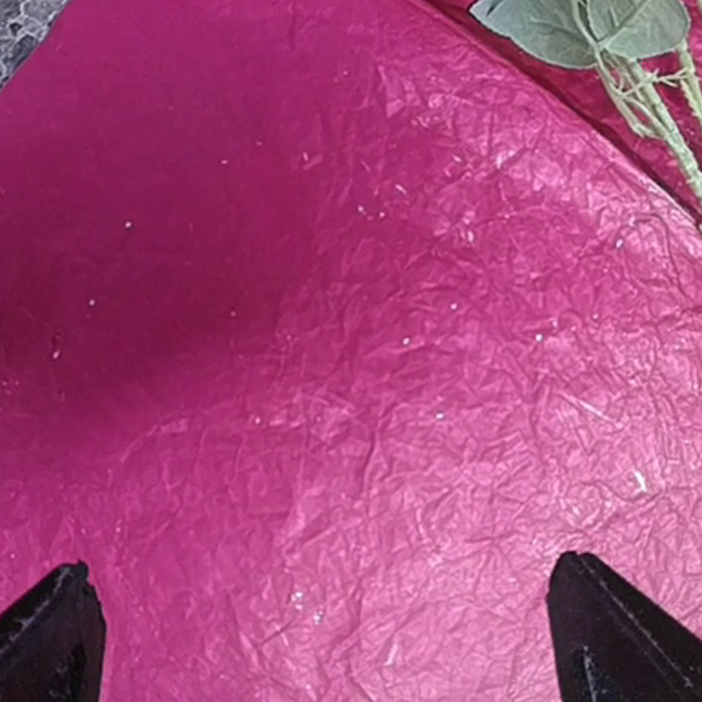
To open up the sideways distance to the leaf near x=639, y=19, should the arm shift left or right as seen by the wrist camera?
left
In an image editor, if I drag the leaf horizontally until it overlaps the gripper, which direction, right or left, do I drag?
left
